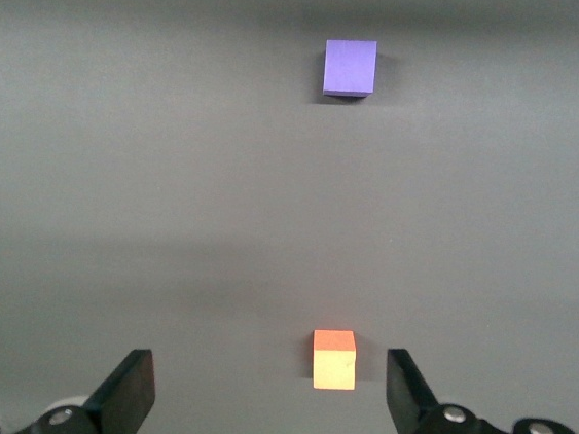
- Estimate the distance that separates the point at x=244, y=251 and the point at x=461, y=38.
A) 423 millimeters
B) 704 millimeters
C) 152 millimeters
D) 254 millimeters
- A
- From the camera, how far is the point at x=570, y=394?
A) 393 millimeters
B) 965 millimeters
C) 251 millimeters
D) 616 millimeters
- D
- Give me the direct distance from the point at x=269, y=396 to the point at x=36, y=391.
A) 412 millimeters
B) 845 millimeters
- A
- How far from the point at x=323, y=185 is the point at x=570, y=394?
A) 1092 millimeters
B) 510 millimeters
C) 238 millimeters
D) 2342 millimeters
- B
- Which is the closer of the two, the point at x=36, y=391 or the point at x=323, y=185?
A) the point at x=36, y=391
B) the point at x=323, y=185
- B
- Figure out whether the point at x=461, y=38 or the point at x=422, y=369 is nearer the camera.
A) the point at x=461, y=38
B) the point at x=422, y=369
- A
